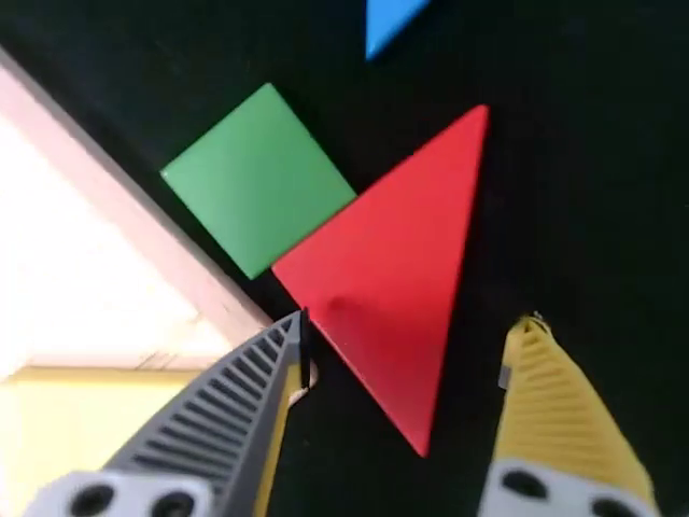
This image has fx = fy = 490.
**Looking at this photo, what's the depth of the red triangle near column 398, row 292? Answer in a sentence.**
In this image, the depth of the red triangle near column 398, row 292 is roughly 12.8 cm.

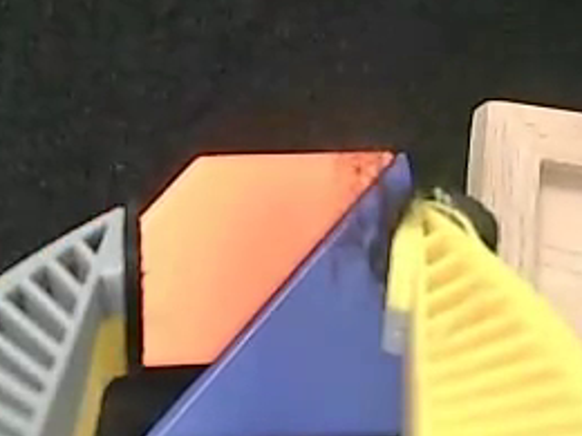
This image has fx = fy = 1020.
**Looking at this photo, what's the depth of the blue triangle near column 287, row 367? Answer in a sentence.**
In this image, the depth of the blue triangle near column 287, row 367 is roughly 16.5 cm.

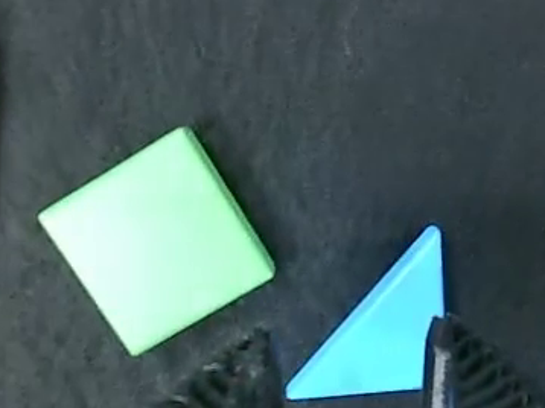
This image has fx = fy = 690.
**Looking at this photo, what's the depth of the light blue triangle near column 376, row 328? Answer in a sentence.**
In this image, the depth of the light blue triangle near column 376, row 328 is roughly 14.1 cm.

